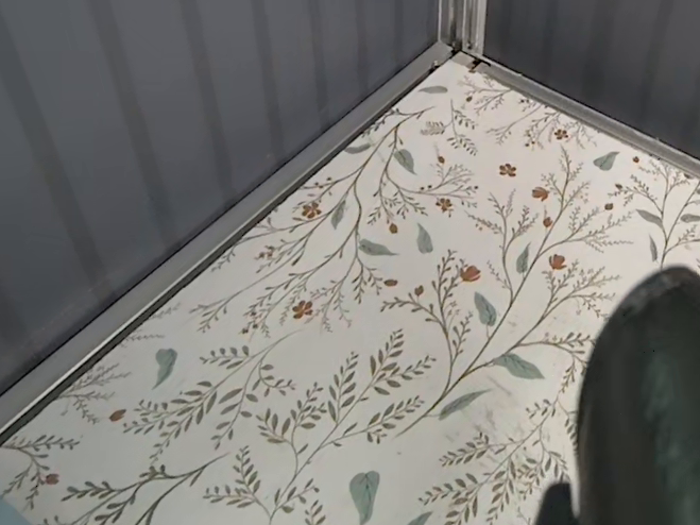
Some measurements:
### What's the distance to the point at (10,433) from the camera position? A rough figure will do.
roughly 574 mm

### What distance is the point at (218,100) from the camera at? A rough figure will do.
roughly 612 mm

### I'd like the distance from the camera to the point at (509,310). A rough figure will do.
roughly 577 mm

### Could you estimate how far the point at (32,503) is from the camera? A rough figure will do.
roughly 537 mm

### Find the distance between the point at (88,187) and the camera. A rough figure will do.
roughly 565 mm

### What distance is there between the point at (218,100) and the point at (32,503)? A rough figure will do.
roughly 265 mm

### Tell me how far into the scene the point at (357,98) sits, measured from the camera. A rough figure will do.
roughly 757 mm

